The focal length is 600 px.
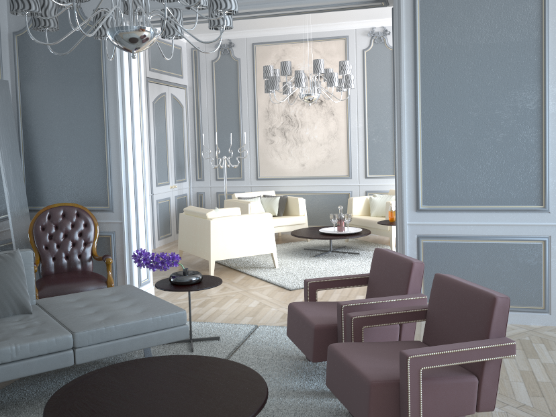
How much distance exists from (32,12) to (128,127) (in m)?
2.17

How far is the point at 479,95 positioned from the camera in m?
3.85

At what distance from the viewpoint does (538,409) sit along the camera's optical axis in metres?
2.74

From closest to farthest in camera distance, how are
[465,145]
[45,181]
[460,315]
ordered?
[460,315] → [465,145] → [45,181]

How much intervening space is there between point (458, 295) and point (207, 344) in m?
1.74

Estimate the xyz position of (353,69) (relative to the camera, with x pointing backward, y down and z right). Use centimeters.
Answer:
(-760, -179, 97)

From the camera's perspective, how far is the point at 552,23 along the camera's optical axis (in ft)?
12.1

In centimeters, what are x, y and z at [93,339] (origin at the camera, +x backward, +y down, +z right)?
(-287, 63, -89)

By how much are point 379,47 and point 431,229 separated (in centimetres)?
410

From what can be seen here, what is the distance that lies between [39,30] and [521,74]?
2.86m

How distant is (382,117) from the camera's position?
7582mm

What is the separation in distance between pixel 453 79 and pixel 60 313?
278cm

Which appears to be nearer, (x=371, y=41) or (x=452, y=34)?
(x=452, y=34)

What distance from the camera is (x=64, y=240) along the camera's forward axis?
14.5ft

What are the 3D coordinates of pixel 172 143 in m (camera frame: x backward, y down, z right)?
(-7.72, -0.85, -1.38)

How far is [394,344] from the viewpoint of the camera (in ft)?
8.57

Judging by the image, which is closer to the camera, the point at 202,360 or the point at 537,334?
the point at 202,360

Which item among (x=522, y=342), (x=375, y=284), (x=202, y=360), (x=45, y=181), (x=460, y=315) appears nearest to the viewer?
(x=460, y=315)

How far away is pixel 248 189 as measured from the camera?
813 centimetres

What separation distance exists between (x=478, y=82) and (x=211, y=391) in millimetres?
2618

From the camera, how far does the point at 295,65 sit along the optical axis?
778 centimetres

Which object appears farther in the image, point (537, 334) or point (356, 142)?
point (356, 142)

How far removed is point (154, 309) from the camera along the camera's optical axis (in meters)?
3.19
